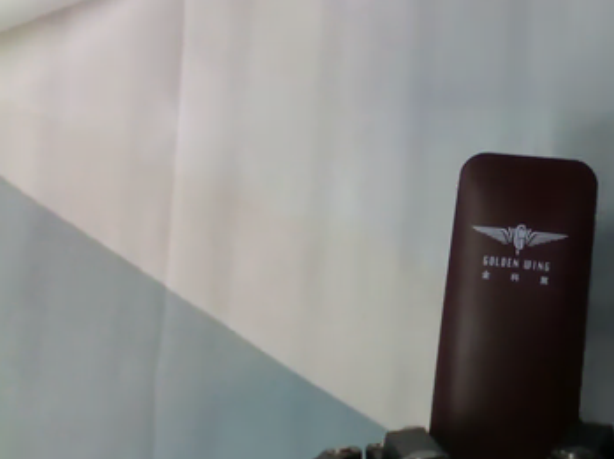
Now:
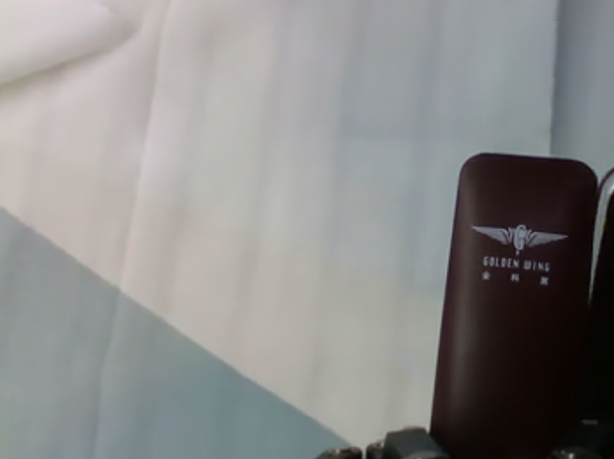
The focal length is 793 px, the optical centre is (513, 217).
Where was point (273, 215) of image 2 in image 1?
[333, 175]
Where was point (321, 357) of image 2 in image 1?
[388, 350]
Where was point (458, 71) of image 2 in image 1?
[567, 16]
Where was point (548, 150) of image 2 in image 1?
out of view
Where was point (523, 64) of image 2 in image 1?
out of view
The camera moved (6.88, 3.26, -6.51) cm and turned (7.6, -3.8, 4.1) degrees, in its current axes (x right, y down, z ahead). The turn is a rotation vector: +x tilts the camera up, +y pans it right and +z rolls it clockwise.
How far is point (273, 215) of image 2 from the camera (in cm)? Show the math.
In image 1: (333, 175)
Lens distortion: small
Corrected for the turn = (333, 175) rotated by (-7.6, 3.8, -4.1) degrees = (388, 291)
Parallax in x = 388 − 273 = 115 px
Pixels from centre = 388 − 513 = -125 px
Depth = (focal length × move right − pixels from centre × move ahead) / parallax = (793 × 6.88 − (-125) × (-6.51)) / 115 = (5455.84 − 813.75) / 115 = 4642.09 / 115 = 40.4 cm
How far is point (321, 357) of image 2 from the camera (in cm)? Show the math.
In image 1: (388, 350)
Lens distortion: small
Corrected for the turn = (388, 350) rotated by (-7.6, 3.8, -4.1) degrees = (452, 467)
Parallax in x = 452 − 321 = 131 px
Pixels from centre = 452 − 513 = -61 px
Depth = (focal length × move right − pixels from centre × move ahead) / parallax = (793 × 6.88 − (-61) × (-6.51)) / 131 = (5455.84 − 397.11) / 131 = 5058.73 / 131 = 38.6 cm
